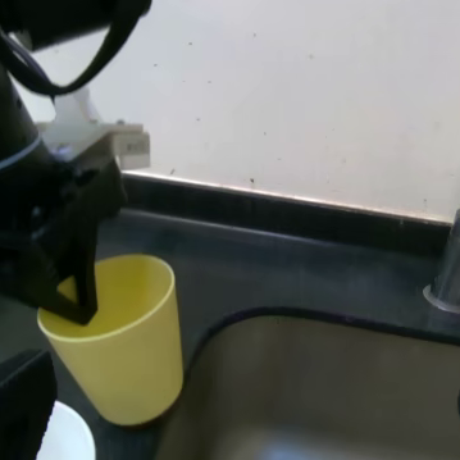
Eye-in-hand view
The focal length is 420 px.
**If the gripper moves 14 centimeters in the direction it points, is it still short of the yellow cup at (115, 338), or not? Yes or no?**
No

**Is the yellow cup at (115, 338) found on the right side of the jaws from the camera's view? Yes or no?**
No

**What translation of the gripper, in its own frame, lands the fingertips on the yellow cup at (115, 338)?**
7.3 centimeters to the left, then 6.8 centimeters down, then 8.1 centimeters forward

